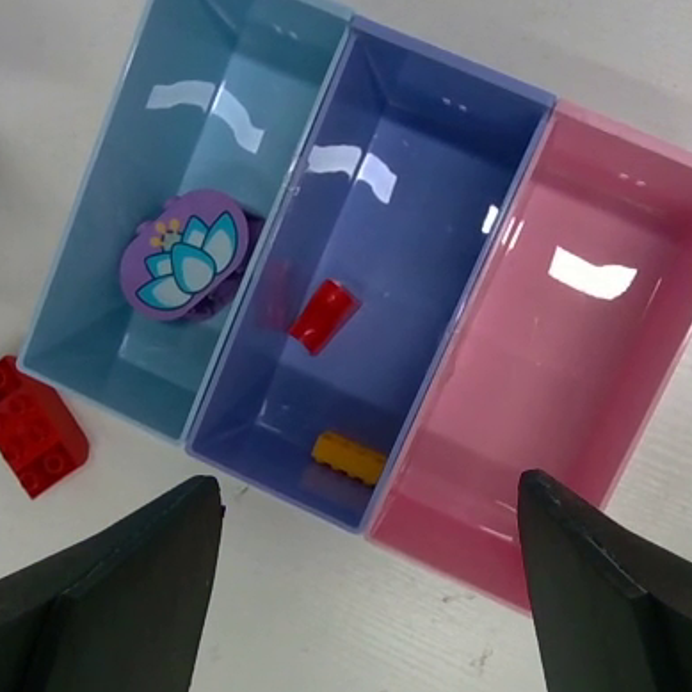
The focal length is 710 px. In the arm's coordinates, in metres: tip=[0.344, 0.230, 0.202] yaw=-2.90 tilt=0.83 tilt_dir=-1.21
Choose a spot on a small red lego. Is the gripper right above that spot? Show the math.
Small red lego: pixel (331, 303)
Going straight down, the gripper lands at: (416, 436)
Offset right in the image ~ -0.041 m
Offset up in the image ~ 0.051 m
Image right, in the arm's axes = (cos(yaw), sin(yaw)) = (cos(-2.90), sin(-2.90)) = (-0.971, -0.239)
Image up, in the arm's axes = (-sin(yaw), cos(yaw)) = (0.239, -0.971)
Move = offset right * image right + offset up * image up = -0.041 * (-0.971, -0.239) + 0.051 * (0.239, -0.971) = (0.052, -0.040) m
Target = tip + move = (0.344, 0.230) + (0.052, -0.040) = (0.396, 0.190) m
Length of the move = sqrt(0.052**2 + (-0.040)**2) = 0.066 m
Lined up (within 0.02 m)? 0.066 >= 0.02, so no
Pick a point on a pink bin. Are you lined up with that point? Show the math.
Pink bin: pixel (616, 239)
Going straight down, the gripper lands at: (416, 436)
Offset right in the image ~ 0.080 m
Offset up in the image ~ 0.077 m
Image right, in the arm's axes = (cos(yaw), sin(yaw)) = (cos(-2.90), sin(-2.90)) = (-0.971, -0.239)
Image up, in the arm's axes = (-sin(yaw), cos(yaw)) = (0.239, -0.971)
Move = offset right * image right + offset up * image up = 0.080 * (-0.971, -0.239) + 0.077 * (0.239, -0.971) = (-0.059, -0.094) m
Target = tip + move = (0.344, 0.230) + (-0.059, -0.094) = (0.285, 0.136) m
Length of the move = sqrt((-0.059)**2 + (-0.094)**2) = 0.111 m
Lined up (within 0.02 m)? 0.111 >= 0.02, so no
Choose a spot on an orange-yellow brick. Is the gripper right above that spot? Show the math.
Orange-yellow brick: pixel (337, 452)
Going straight down, the gripper lands at: (416, 436)
Offset right in the image ~ -0.041 m
Offset up in the image ~ -0.013 m
Image right, in the arm's axes = (cos(yaw), sin(yaw)) = (cos(-2.90), sin(-2.90)) = (-0.971, -0.239)
Image up, in the arm's axes = (-sin(yaw), cos(yaw)) = (0.239, -0.971)
Move = offset right * image right + offset up * image up = -0.041 * (-0.971, -0.239) + (-0.013) * (0.239, -0.971) = (0.037, 0.022) m
Target = tip + move = (0.344, 0.230) + (0.037, 0.022) = (0.381, 0.252) m
Length of the move = sqrt(0.037**2 + 0.022**2) = 0.043 m
Lined up (within 0.02 m)? 0.043 >= 0.02, so no
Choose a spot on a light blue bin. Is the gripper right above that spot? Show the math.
Light blue bin: pixel (237, 48)
Going straight down, the gripper lands at: (416, 436)
Offset right in the image ~ -0.084 m
Offset up in the image ~ 0.167 m
Image right, in the arm's axes = (cos(yaw), sin(yaw)) = (cos(-2.90), sin(-2.90)) = (-0.971, -0.239)
Image up, in the arm's axes = (-sin(yaw), cos(yaw)) = (0.239, -0.971)
Move = offset right * image right + offset up * image up = -0.084 * (-0.971, -0.239) + 0.167 * (0.239, -0.971) = (0.121, -0.142) m
Target = tip + move = (0.344, 0.230) + (0.121, -0.142) = (0.465, 0.088) m
Length of the move = sqrt(0.121**2 + (-0.142)**2) = 0.187 m
Lined up (within 0.02 m)? 0.187 >= 0.02, so no
